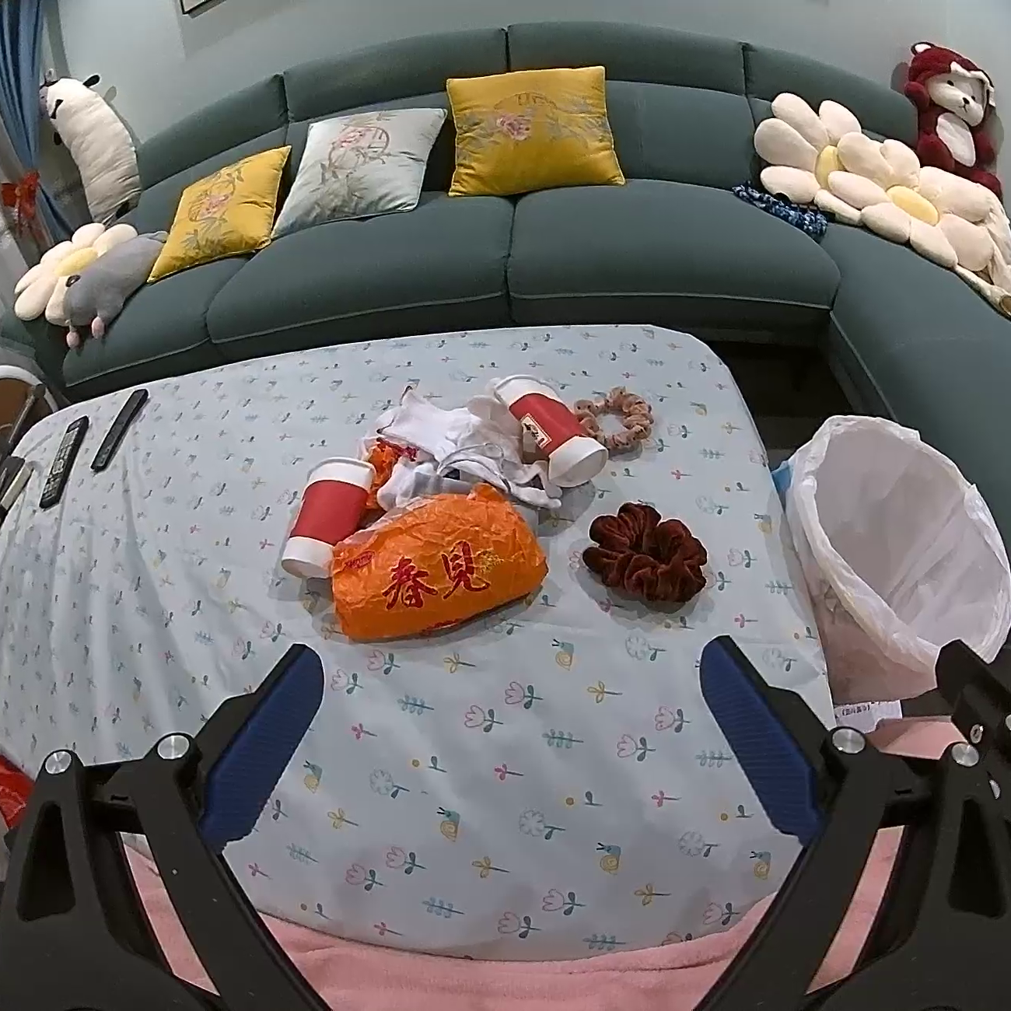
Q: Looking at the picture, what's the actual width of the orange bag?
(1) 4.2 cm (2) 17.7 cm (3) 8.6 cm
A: 3
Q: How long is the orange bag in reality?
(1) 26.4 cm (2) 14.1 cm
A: 2
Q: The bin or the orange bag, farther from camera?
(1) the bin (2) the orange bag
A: 1
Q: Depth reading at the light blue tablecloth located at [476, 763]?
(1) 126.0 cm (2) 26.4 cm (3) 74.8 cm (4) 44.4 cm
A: 2
